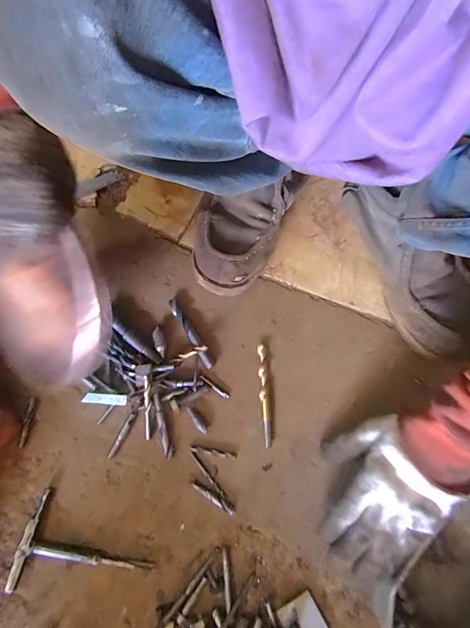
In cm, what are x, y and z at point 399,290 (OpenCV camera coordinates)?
(20.5, -2.9, 43.6)

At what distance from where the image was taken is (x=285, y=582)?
1.272 ft

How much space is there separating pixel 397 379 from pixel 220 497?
26.6cm

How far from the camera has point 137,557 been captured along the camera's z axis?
0.387m

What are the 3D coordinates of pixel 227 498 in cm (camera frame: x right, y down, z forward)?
(-0.9, 21.9, 41.5)

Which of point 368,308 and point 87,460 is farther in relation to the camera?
point 368,308

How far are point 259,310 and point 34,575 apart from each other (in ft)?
1.301

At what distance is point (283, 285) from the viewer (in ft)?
1.612

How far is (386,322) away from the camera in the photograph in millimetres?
478

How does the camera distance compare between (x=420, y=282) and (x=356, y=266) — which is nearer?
(x=420, y=282)

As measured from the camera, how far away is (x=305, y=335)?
1.540ft

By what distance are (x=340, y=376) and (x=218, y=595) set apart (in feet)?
0.925

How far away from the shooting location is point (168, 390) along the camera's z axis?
44.3 centimetres

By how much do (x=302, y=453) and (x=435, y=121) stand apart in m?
0.372

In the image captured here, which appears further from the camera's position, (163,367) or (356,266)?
(356,266)

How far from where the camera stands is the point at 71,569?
381 millimetres

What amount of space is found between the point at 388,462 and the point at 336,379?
0.120 m

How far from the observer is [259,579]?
38.8cm

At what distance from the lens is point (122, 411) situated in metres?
0.441

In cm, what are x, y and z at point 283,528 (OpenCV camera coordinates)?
(5.7, 24.9, 40.6)

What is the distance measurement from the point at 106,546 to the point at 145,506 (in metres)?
0.055
